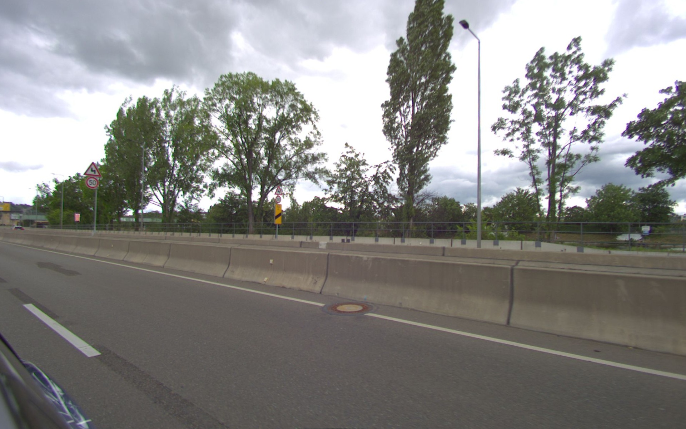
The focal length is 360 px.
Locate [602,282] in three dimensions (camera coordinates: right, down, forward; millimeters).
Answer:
(3235, 816, 4346)

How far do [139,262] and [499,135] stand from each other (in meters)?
23.3

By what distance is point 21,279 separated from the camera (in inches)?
369

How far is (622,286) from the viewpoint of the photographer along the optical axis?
13.8 feet

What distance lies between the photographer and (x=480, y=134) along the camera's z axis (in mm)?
18794

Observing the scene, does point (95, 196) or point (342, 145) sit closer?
point (342, 145)

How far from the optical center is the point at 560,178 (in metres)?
22.6

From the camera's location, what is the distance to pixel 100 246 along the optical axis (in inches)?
635

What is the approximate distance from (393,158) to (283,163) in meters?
13.6

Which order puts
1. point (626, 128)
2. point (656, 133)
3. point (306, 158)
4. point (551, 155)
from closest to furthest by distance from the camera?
1. point (656, 133)
2. point (626, 128)
3. point (551, 155)
4. point (306, 158)

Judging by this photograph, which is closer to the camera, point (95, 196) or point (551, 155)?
point (551, 155)

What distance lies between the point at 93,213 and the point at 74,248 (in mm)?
61747

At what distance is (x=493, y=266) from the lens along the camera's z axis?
5.22 meters

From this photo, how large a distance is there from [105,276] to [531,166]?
24339 mm

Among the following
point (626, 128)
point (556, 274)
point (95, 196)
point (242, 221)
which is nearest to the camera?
point (556, 274)

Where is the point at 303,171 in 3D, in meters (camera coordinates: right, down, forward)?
(-3.77, -4.48, 39.28)

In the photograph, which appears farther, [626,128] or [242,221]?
[242,221]

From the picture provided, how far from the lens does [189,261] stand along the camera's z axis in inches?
426

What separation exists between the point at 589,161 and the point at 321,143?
907 inches

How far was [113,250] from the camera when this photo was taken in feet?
49.6

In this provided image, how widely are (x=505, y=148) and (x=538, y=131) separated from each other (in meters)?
3.52

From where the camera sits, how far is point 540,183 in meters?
23.6

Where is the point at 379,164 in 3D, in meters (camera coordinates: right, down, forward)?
(3.92, -4.39, 33.31)
